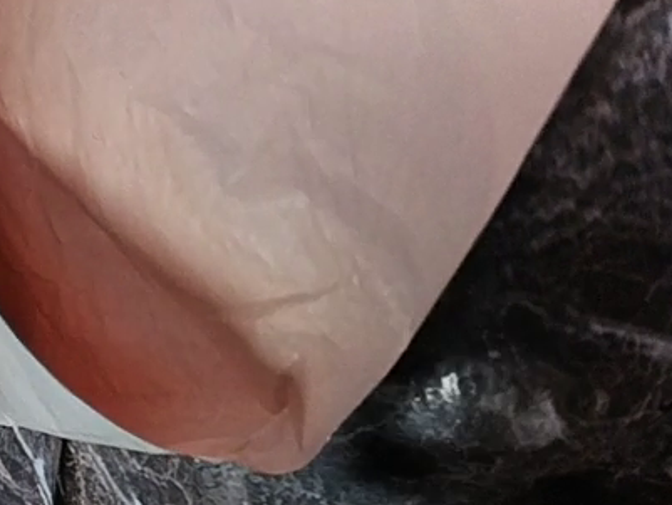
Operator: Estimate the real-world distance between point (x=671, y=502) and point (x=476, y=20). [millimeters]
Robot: The distance is about 79 mm.
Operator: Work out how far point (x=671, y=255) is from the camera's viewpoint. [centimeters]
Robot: 6.9 cm or so.
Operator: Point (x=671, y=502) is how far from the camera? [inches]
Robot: The camera is 3.0 in from point (x=671, y=502).
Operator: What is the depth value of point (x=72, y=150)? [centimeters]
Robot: The camera is 11.4 cm from point (x=72, y=150).
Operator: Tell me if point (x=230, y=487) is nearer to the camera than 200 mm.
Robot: Yes
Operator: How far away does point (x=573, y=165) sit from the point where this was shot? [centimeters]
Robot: Depth: 7.3 cm.
